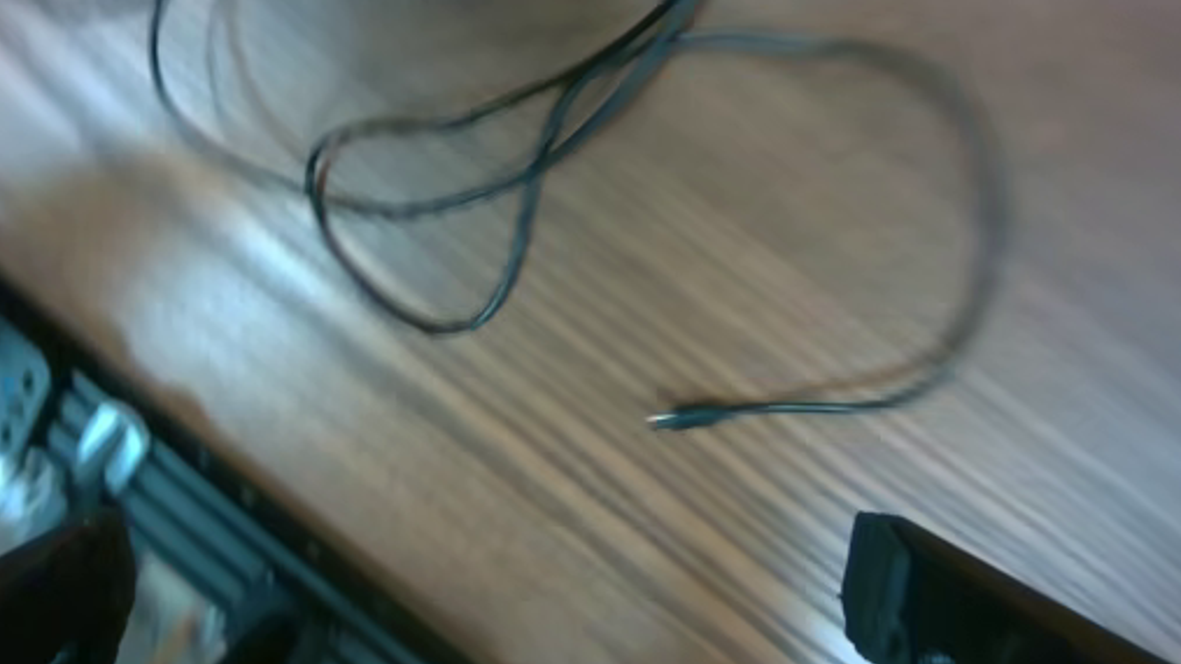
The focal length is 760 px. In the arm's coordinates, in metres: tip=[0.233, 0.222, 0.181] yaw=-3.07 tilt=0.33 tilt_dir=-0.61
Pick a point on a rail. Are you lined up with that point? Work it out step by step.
Rail: at (112, 448)
Where the gripper would land: (640, 258)
Gap right in the image ≈ -0.232 m
Gap up in the image ≈ -0.099 m
Image right, in the arm's axes = (cos(yaw), sin(yaw)) = (cos(-3.07), sin(-3.07)) = (-0.997, -0.072)
Image up, in the arm's axes = (-sin(yaw), cos(yaw)) = (0.072, -0.997)
Move = gap right · image right + gap up · image up = -0.232 · (-0.997, -0.072) + (-0.099) · (0.072, -0.997) = (0.224, 0.115) m
Target = tip + move = (0.233, 0.222) + (0.224, 0.115) = (0.457, 0.337) m
Length of the move = √(0.224² + 0.115²) = 0.252 m
Lined up (within 0.02 m)? 0.252 ≥ 0.02, so no
